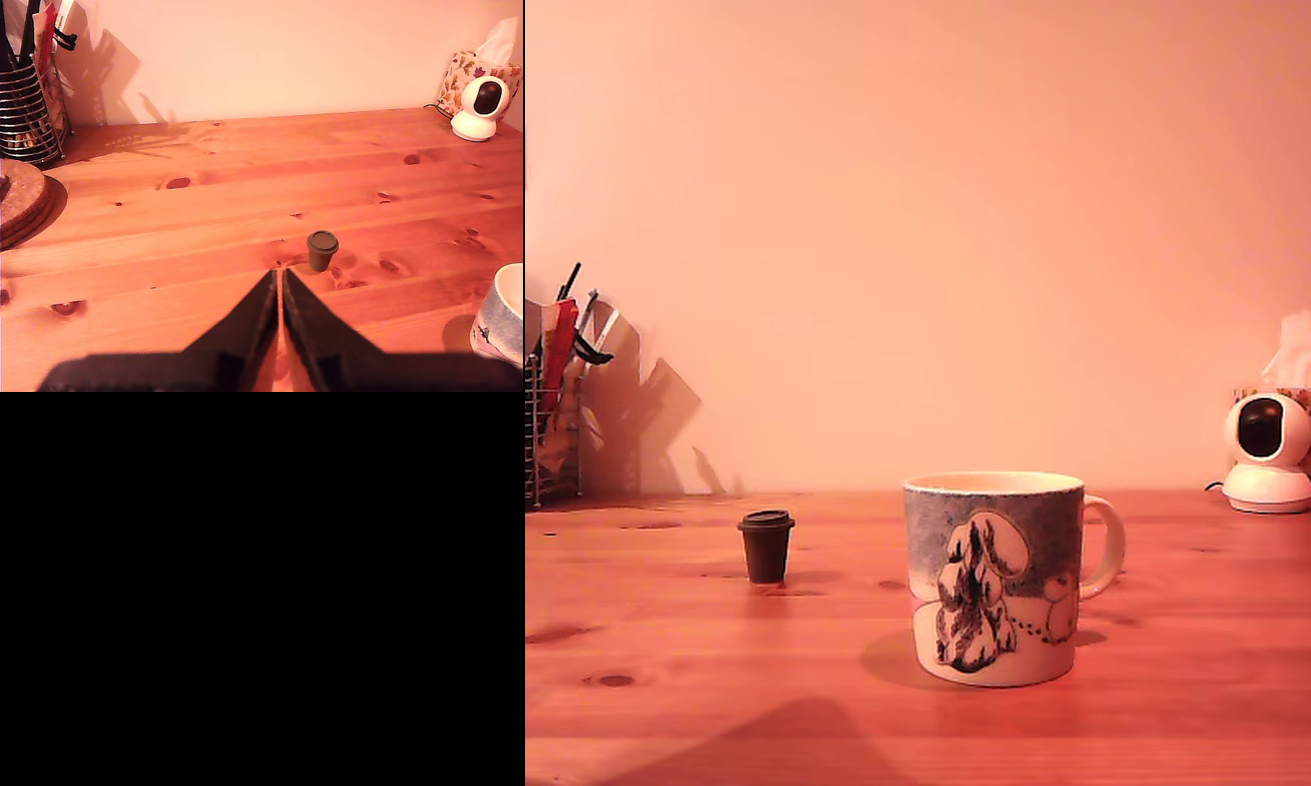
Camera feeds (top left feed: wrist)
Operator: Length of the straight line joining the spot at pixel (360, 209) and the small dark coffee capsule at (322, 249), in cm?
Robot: 14.7
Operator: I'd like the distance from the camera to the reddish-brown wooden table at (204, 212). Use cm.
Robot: 51.4
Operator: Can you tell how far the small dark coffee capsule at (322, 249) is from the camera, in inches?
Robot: 16.4
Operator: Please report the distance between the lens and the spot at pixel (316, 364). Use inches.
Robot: 2.7
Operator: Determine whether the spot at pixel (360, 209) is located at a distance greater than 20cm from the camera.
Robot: yes
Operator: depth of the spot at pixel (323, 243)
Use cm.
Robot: 42.5
